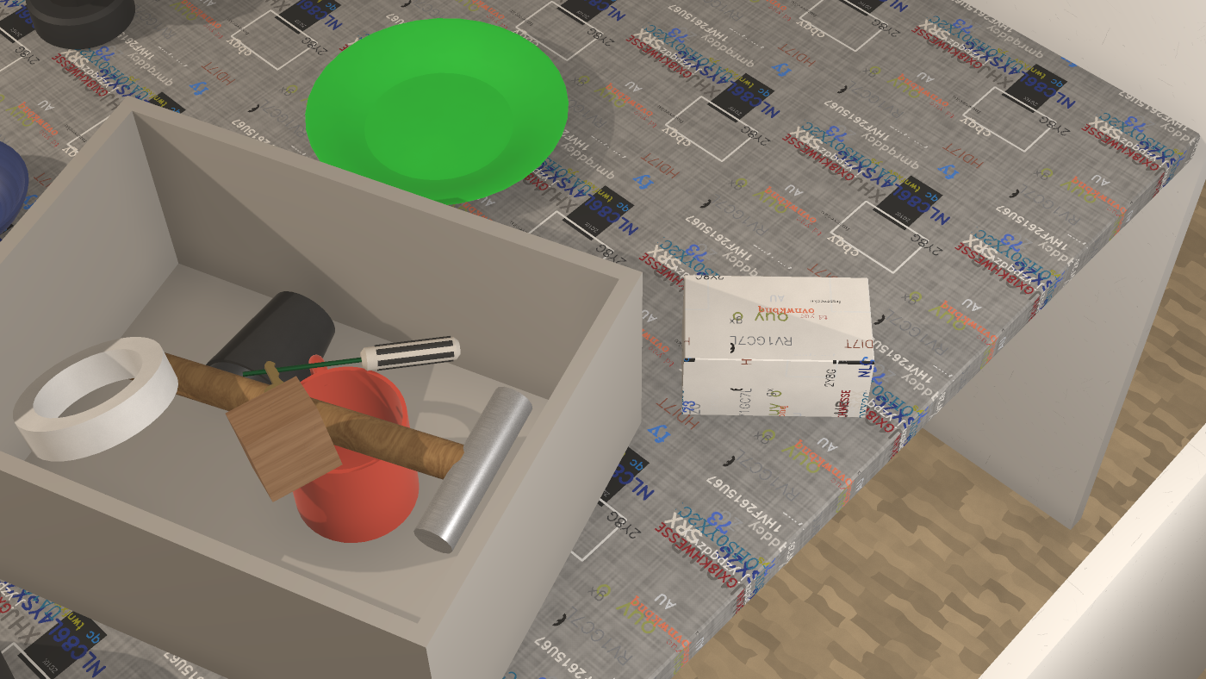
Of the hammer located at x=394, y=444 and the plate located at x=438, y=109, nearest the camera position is the hammer.
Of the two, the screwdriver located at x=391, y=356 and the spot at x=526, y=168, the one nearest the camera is the screwdriver located at x=391, y=356.
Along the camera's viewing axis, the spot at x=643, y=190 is one hundred forty-six centimetres out.
